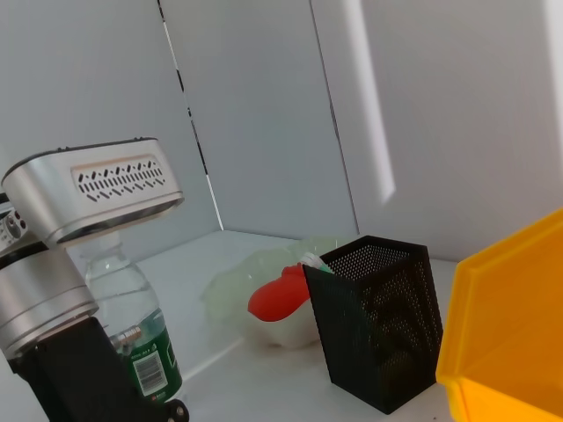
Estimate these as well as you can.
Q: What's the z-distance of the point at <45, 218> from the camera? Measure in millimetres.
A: 229 millimetres
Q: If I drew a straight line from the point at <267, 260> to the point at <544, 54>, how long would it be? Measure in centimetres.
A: 37.0 centimetres
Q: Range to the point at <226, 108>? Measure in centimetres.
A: 93.4 centimetres
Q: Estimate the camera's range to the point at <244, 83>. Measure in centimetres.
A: 86.8 centimetres
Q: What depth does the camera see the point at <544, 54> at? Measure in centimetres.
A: 48.6 centimetres
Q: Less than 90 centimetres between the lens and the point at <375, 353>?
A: Yes
